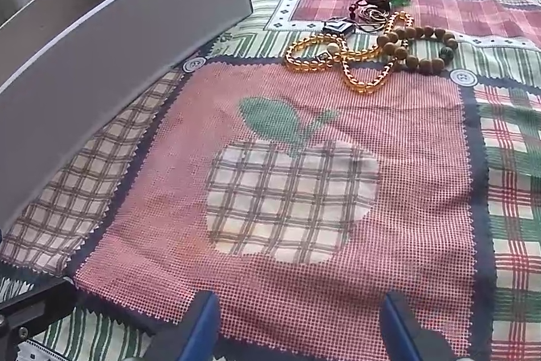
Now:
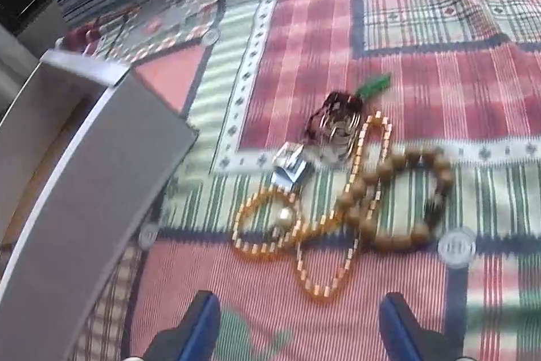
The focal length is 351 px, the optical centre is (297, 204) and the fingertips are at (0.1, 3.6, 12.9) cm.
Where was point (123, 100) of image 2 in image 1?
out of view
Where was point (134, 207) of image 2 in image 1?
[187, 43]
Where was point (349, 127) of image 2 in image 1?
[381, 15]
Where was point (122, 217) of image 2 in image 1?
[174, 46]
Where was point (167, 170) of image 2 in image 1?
[224, 24]
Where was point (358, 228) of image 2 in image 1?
[393, 55]
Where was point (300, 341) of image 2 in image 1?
[346, 115]
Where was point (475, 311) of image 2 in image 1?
[484, 106]
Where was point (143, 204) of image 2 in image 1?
[195, 43]
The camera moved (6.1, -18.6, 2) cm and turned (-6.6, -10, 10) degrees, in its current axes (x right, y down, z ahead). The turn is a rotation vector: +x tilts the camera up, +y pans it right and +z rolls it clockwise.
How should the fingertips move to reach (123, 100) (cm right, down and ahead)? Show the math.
Same point in image 1: out of view, so can't triangulate
Depth: about 23.8 cm
Right of the camera: about -13.4 cm
Down from the camera: about -8.0 cm
Offset = (right, down, depth) - fingertips = (-13.4, -8.0, 23.8) - (0.1, 3.6, 12.9) = (-13.5, -11.6, 10.9) cm
Between the fingers? no
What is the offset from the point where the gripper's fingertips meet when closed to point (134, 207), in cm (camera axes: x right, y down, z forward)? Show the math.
Same point in image 1: (187, 43)
Lens distortion: too large to triangulate
Depth: about 28.9 cm
Right of the camera: about -14.6 cm
Down from the camera: about 0.3 cm
Offset = (right, down, depth) - fingertips = (-14.6, 0.3, 28.9) - (0.1, 3.6, 12.9) = (-14.7, -3.3, 16.0) cm
Between the fingers? no
